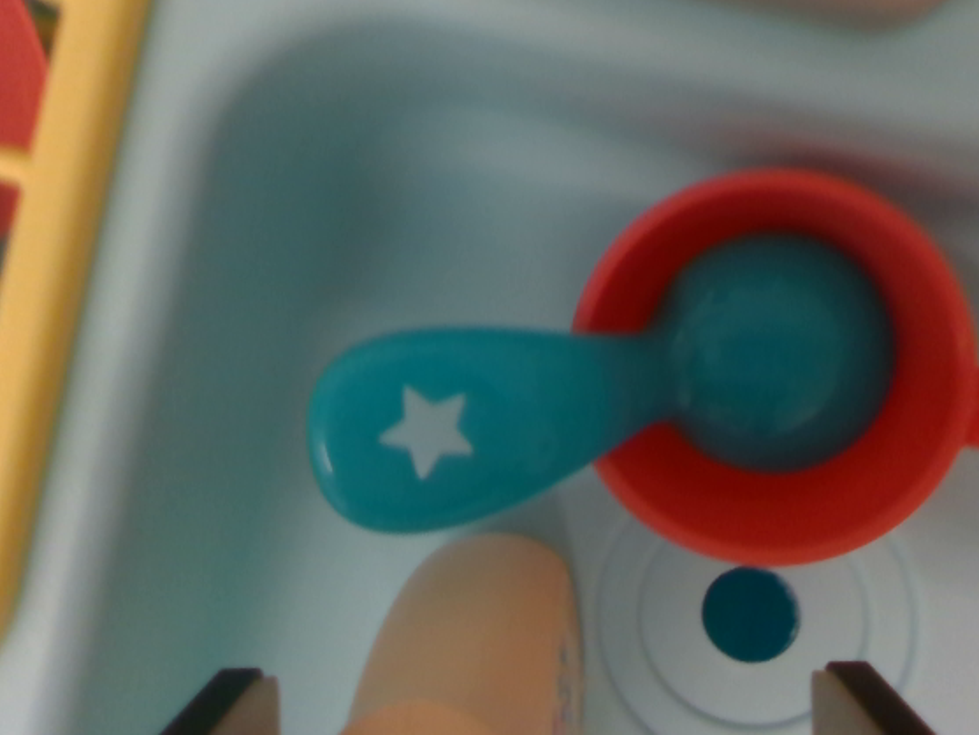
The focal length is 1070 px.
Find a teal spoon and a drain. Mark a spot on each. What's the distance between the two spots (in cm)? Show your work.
Teal spoon: at (507, 429), depth ≈ 14.4 cm
Drain: at (751, 614), depth ≈ 20.3 cm
Gap in the image plane ≈ 6.0 cm
Depth gap = 20.3 - 14.4 = 5.9 cm
Straight-line distance = √(gap in the image plane² + depth gap²) = √(6.0² + 5.9²) = 8.4 cm
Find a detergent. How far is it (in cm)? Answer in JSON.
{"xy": [475, 640], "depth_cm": 15.1}
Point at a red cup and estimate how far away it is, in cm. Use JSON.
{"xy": [930, 366], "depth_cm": 16.4}
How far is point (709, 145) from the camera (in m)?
0.176
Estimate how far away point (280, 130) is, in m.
0.161
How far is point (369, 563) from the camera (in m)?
0.205
